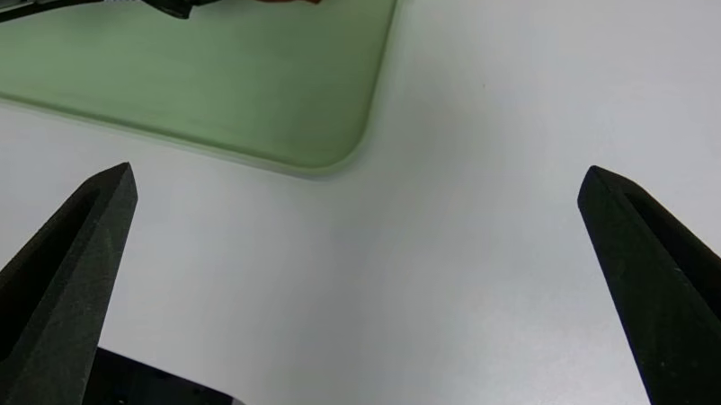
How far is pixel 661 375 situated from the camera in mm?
90

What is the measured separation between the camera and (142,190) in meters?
0.372

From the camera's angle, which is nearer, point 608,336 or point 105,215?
point 105,215

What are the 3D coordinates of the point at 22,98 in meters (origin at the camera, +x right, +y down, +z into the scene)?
(-0.242, -0.075, 0.395)

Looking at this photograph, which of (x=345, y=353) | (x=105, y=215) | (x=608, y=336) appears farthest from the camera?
(x=345, y=353)

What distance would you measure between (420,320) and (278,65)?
176 millimetres

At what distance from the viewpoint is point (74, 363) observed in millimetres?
87

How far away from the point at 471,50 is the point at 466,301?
0.142 metres

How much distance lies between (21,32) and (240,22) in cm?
17.1

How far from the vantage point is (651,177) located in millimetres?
319

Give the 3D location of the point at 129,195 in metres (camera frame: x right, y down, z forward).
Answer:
(-0.047, -0.001, 0.115)

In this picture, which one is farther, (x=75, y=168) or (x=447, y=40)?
(x=75, y=168)

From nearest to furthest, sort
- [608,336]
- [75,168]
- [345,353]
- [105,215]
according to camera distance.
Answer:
[105,215] < [608,336] < [345,353] < [75,168]

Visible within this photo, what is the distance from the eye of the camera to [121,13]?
38.4cm

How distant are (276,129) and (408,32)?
0.320 feet

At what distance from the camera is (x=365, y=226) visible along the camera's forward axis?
344 mm

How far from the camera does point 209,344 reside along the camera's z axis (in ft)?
1.163

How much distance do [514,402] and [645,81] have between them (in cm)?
18.5

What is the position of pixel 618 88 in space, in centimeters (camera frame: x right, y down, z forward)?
(13.6, -6.1, 32.6)

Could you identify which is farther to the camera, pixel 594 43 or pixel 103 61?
pixel 103 61

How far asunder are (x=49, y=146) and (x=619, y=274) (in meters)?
0.390

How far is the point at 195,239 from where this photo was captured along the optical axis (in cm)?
36.3

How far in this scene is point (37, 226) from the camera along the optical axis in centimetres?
38.5
